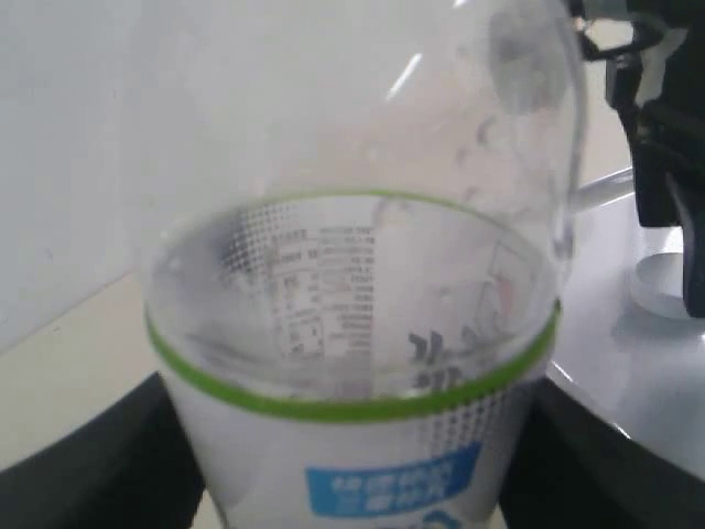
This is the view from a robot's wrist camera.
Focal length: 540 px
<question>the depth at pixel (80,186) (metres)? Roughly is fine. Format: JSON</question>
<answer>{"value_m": 0.36}</answer>
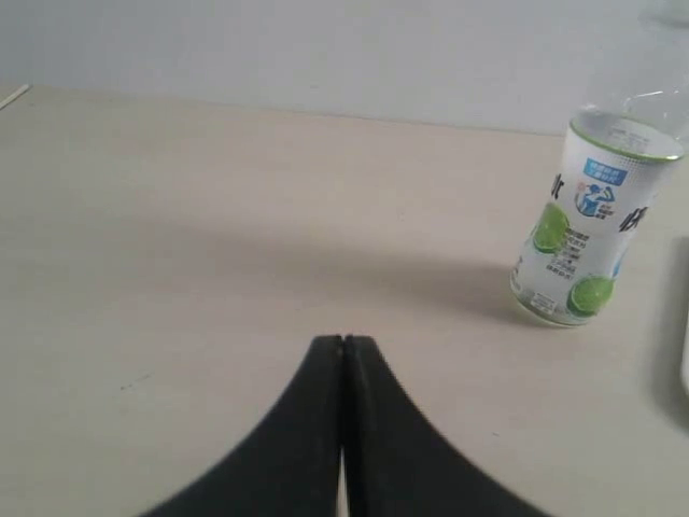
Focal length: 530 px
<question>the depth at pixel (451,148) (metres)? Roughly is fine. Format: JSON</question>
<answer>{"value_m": 0.61}</answer>
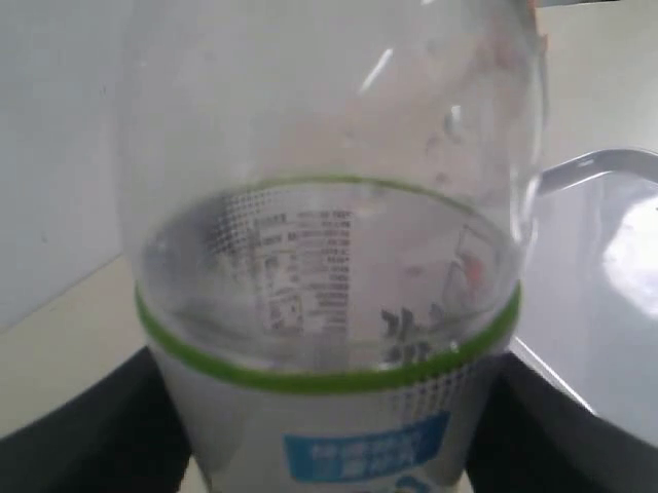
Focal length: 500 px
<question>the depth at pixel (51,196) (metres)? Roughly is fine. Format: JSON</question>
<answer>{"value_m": 0.35}</answer>
